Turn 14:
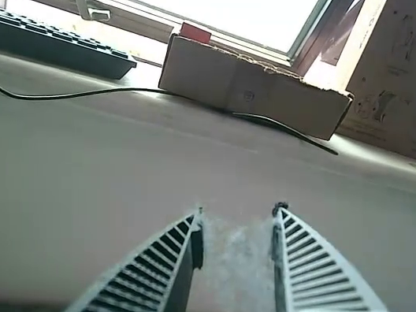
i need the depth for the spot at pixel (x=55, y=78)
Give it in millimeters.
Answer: about 293 mm
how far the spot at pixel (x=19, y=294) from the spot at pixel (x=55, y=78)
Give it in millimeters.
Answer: about 260 mm
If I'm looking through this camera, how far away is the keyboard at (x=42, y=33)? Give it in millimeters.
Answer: about 295 mm
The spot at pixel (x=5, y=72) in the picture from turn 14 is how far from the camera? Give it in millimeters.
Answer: about 283 mm
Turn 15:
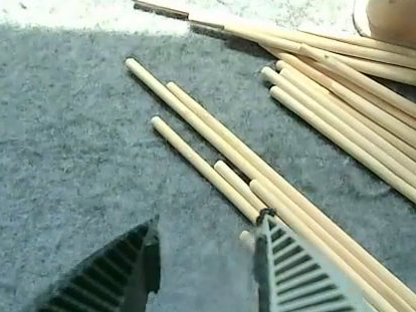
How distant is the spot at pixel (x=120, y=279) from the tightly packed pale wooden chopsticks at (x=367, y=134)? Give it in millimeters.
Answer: about 163 mm
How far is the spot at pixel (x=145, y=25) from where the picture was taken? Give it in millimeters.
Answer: about 254 mm
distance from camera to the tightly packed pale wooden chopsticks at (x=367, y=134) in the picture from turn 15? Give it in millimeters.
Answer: about 228 mm
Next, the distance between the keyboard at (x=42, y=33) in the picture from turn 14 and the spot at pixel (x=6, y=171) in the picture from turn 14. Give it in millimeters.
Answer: about 139 mm
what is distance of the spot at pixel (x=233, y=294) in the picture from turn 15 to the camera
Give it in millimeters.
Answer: about 199 mm
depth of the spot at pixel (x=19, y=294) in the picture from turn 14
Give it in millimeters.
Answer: about 405 mm
